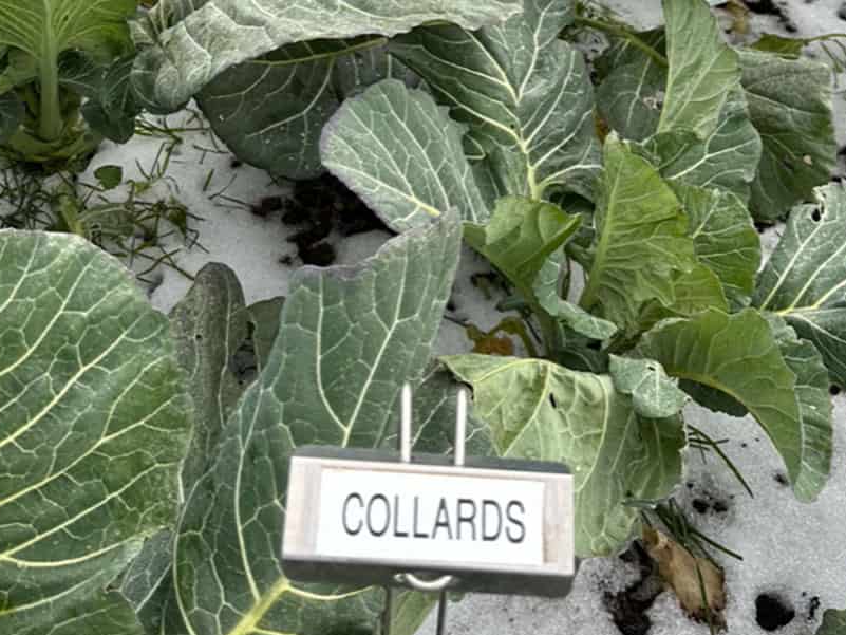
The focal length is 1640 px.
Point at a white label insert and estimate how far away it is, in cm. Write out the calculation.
Position in the image: (432, 518)
Endpoints: (321, 511), (543, 523)
Apparent span = √((543 - 321)² + (523 - 511)²) = 222 px
Physical span ≈ 6.7 cm
Distance from the camera = focal length × physical span / apparent span = 1640 × 6.7 / 222 = 49.5 cm
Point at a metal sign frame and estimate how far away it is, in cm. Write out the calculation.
Position in the image: (461, 568)
Endpoints: (287, 511), (571, 539)
Apparent span = √((571 - 287)² + (539 - 511)²) = 285 px
Physical span ≈ 8.5 cm
Distance from the camera = focal length × physical span / apparent span = 1640 × 8.5 / 285 = 48.9 cm
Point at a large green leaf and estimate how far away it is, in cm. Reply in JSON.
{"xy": [239, 518], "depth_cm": 60.6}
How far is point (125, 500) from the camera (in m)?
0.604
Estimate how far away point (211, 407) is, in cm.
73.4
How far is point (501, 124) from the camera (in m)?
0.840
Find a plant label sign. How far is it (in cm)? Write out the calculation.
Position in the image: (428, 520)
Endpoints: (287, 511), (571, 530)
Apparent span = √((571 - 287)² + (530 - 511)²) = 285 px
Physical span ≈ 8.5 cm
Distance from the camera = focal length × physical span / apparent span = 1640 × 8.5 / 285 = 48.9 cm
